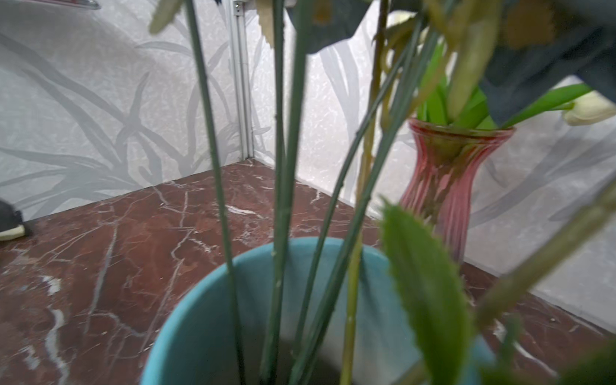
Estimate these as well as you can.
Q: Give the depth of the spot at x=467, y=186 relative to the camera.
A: 0.266 m.
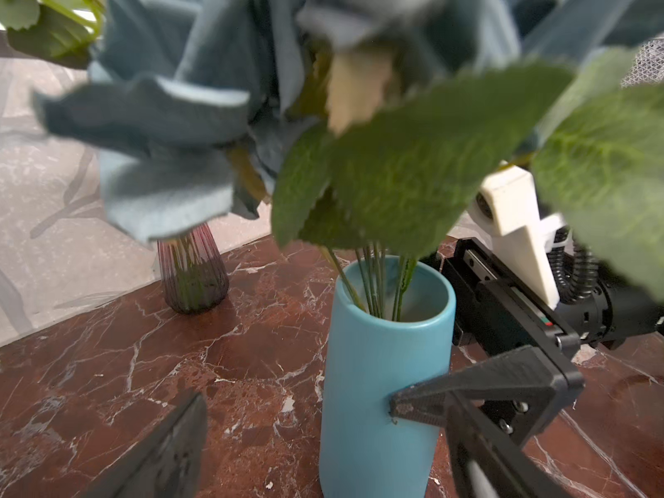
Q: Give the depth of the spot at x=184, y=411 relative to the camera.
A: 0.081 m.
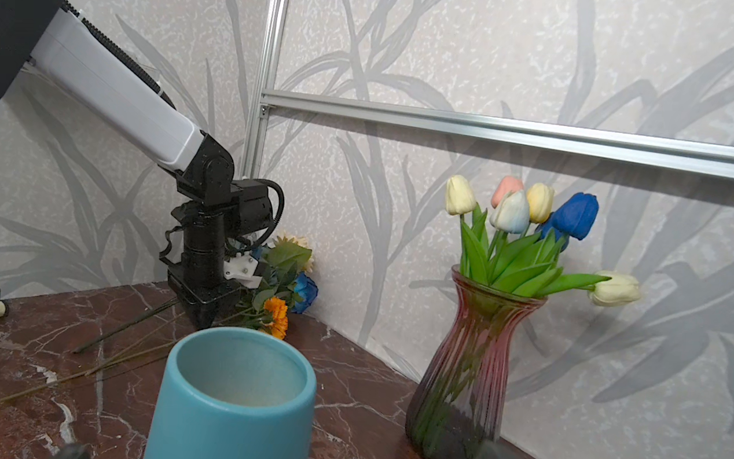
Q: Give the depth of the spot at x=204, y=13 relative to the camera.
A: 0.742 m.
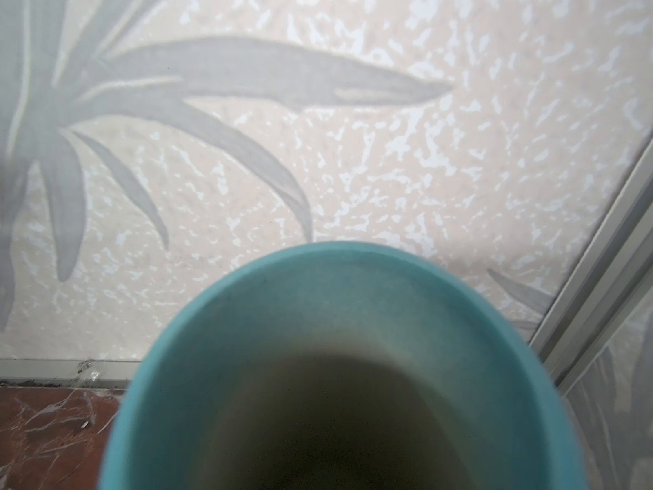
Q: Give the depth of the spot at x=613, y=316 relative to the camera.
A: 0.219 m.
